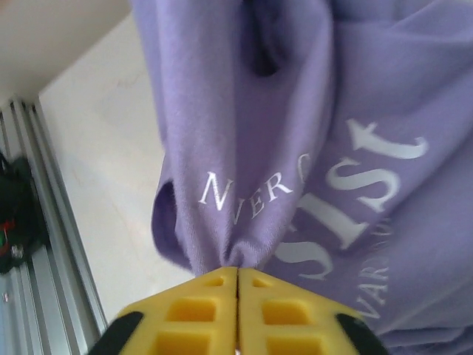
The fabric at pixel 315,117 — how much sideways and how much up or down to line up, in cm? Roughly is fine. Answer: 3 to the right / 4 up
What's the remaining forward stroke to the fabric at pixel 315,117, in cm? Roughly is fine. Answer: 5
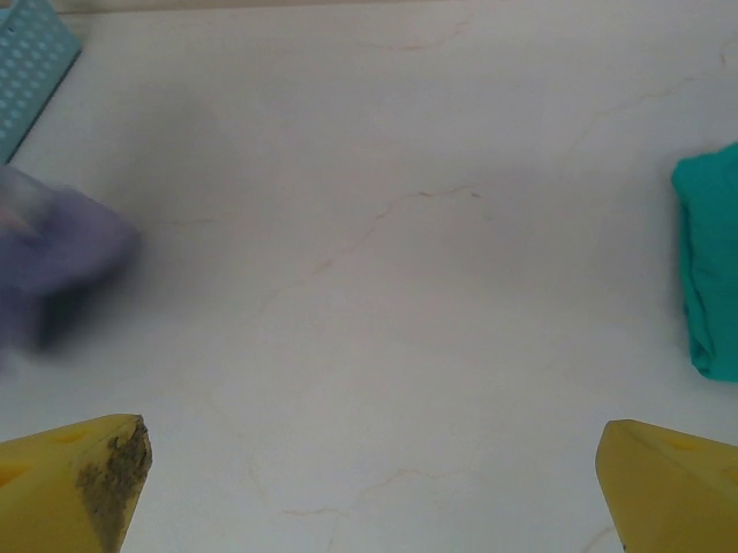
What's the remaining forward stroke to the teal garment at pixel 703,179, in cm? Roughly is fine. Answer: 22
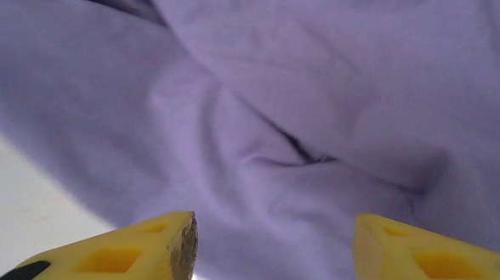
What's the remaining forward stroke to the purple fabric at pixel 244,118, in cm? Roughly is fine. Answer: 10
